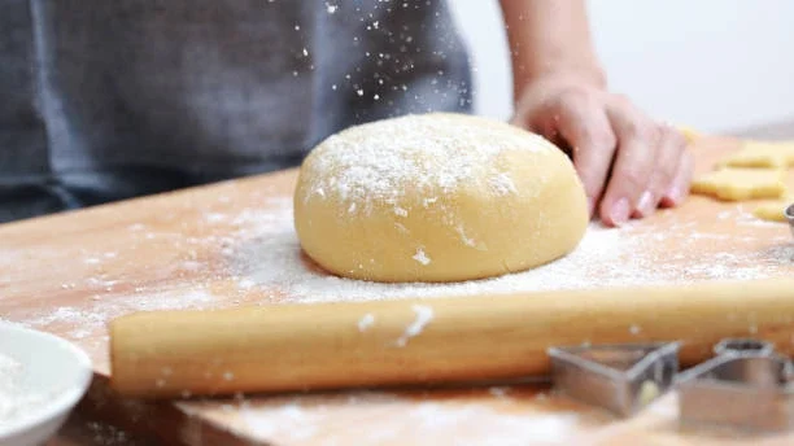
(1) From where this photo was taken, how far away is the metal cookie cutter seen at <615, 374>? Roughly is fine.
Solution: Close to 751 millimeters.
(2) From where this photo was taken, how far away is the ball of dough seen at <437, 201>? Roughly is fine.
Solution: Close to 933 millimeters.
(3) From where this photo was taken, how far away is pixel <475, 165>? Roughly is fine.
Solution: Close to 948 millimeters.
(4) From where this photo was taken, how far away is pixel <17, 381>? Roughly is fine.
Solution: Close to 801 millimeters.
(5) From where this photo was taken, how far away is pixel <369, 363>? Roughly is fine.
Solution: Close to 782 millimeters.
